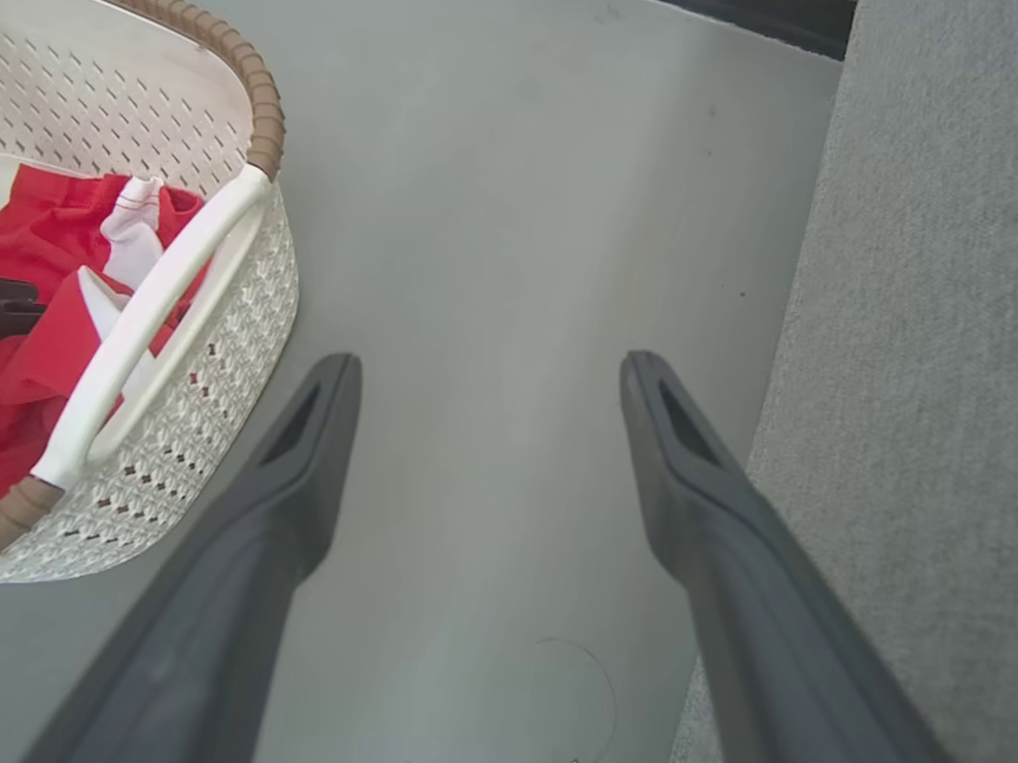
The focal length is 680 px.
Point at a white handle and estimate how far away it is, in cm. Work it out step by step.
Location: (240, 196)
Endpoints: (41, 478), (252, 167)
Apparent size = √((252 − 41)² + (478 − 167)²) = 376 px
Actual size ≈ 11.4 cm
Distance = focal length × actual size / apparent size = 680 × 11.4 / 376 = 20.6 cm
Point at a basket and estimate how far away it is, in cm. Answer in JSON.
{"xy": [36, 61], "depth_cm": 31.9}
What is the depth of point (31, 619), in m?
0.312
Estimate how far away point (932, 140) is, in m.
0.183
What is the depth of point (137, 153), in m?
0.351
